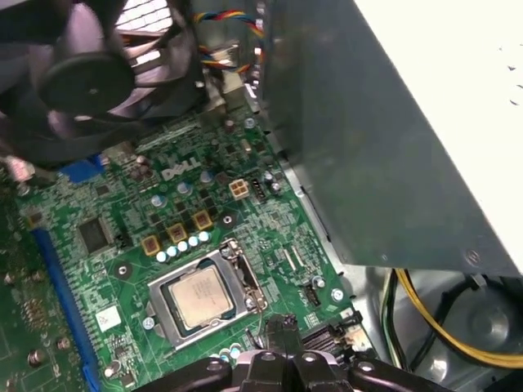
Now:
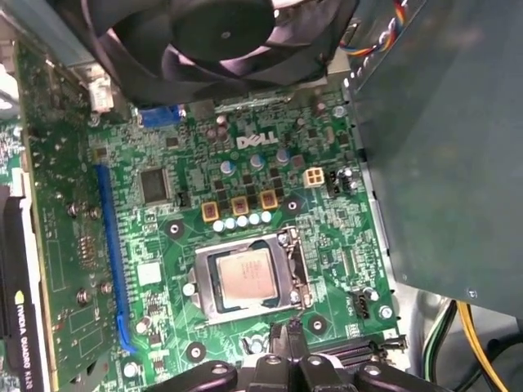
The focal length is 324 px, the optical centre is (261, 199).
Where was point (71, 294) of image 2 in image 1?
[21, 358]
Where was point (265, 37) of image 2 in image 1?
[132, 84]
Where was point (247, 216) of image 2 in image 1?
[186, 240]
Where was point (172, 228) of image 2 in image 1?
[121, 270]
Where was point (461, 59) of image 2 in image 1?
[306, 59]
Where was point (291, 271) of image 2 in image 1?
[240, 280]
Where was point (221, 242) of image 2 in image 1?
[169, 270]
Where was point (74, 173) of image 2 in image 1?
[6, 244]
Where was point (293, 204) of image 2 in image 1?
[228, 218]
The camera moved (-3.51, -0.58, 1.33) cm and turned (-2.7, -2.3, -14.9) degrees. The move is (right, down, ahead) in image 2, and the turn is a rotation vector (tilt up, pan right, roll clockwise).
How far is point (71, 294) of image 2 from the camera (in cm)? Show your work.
Same point in image 1: (21, 358)
Lens distortion: small
With the camera's turn undone = (21, 358) rotated by (2.7, 2.3, 14.9) degrees = (15, 274)
Parallax in x = 15 − 71 = -56 px
Pixels from centre = 15 − 261 = -246 px
Depth = (focal length × move right − pixels from centre × move ahead) ÷ parallax = (324 × (-3.51) − (-246) × 1.33) ÷ (-56) = (-1137.24 − (-327.18)) ÷ (-56) = -810.06 ÷ (-56) = 14.5 cm
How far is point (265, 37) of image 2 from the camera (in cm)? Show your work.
Same point in image 1: (132, 84)
Lens distortion: small
With the camera's turn undone = (132, 84) rotated by (2.7, 2.3, 14.9) degrees = (180, 40)
Parallax in x = 180 − 265 = -85 px
Pixels from centre = 180 − 261 = -81 px
Depth = (focal length × move right − pixels from centre × move ahead) ÷ parallax = (324 × (-3.51) − (-81) × 1.33) ÷ (-85) = (-1137.24 − (-107.73)) ÷ (-85) = -1029.51 ÷ (-85) = 12.1 cm
